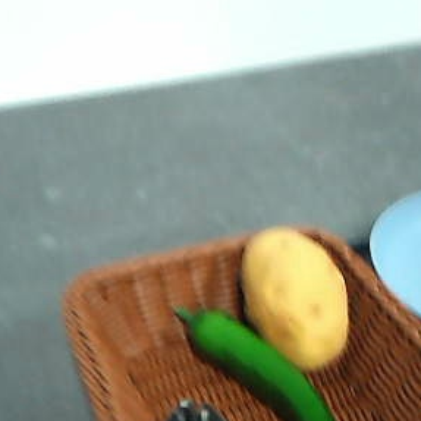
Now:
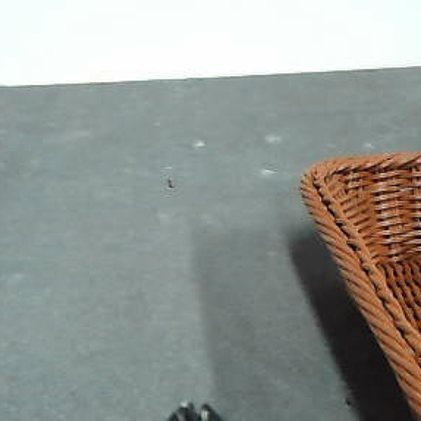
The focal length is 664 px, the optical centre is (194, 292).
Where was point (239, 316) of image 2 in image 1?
out of view
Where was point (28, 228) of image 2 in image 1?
out of view
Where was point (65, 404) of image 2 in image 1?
out of view
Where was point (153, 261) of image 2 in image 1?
out of view
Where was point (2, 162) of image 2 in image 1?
out of view
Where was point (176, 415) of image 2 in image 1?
on the gripper
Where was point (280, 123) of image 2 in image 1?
[59, 172]
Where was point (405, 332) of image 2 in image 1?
out of view
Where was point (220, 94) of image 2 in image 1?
out of view
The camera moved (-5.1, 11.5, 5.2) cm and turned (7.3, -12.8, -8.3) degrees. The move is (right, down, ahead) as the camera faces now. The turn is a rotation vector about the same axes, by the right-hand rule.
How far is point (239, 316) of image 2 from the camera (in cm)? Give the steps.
Same point in image 1: out of view, so can't triangulate
Estimated depth ≈ 36.2 cm
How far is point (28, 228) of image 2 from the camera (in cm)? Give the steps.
Same point in image 1: out of view, so can't triangulate
Estimated depth ≈ 45.1 cm
